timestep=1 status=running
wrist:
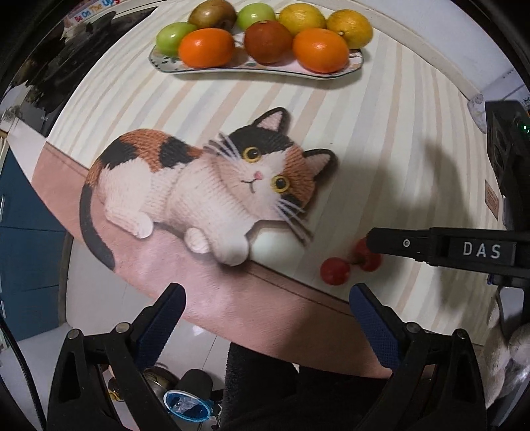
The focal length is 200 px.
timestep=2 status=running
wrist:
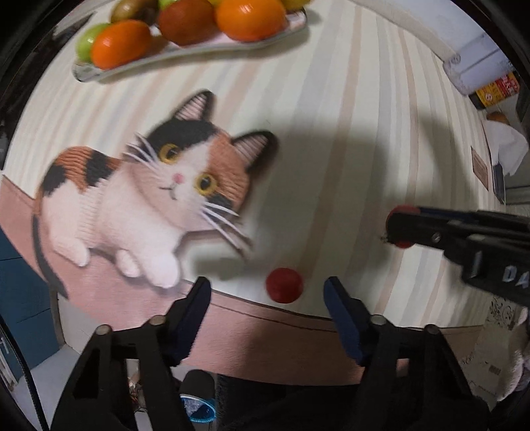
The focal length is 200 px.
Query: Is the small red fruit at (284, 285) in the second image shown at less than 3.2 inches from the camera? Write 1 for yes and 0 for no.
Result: 0
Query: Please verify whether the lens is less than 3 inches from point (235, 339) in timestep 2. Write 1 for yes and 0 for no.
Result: 0
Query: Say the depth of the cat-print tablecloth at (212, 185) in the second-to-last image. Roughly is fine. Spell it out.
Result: seven inches
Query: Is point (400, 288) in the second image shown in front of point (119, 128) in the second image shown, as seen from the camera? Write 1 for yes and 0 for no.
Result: 0
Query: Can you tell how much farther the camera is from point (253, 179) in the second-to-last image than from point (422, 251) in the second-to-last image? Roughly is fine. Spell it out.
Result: three inches
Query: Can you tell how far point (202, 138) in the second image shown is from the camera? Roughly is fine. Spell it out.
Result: six inches
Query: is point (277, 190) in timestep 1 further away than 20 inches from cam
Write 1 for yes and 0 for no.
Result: 0
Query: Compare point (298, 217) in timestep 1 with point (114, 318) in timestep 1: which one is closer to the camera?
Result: point (298, 217) in timestep 1
